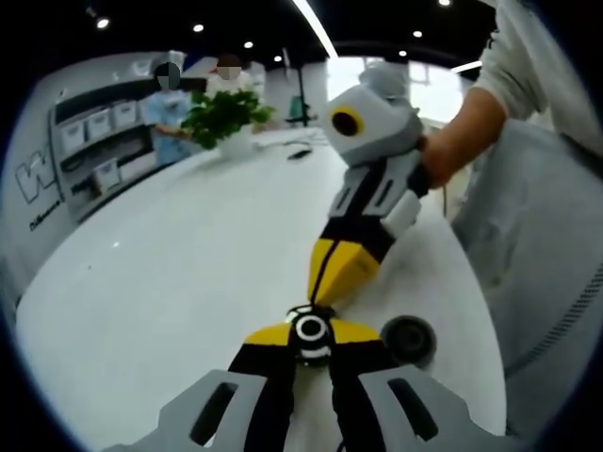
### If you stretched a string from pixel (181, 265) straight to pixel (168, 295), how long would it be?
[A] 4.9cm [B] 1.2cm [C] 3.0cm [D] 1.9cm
A

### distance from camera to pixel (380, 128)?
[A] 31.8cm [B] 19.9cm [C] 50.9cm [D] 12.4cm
D

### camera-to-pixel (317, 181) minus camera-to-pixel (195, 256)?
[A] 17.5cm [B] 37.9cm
A

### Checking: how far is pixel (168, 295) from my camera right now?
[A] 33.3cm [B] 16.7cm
B

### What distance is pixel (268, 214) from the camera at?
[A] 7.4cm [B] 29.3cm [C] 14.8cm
B

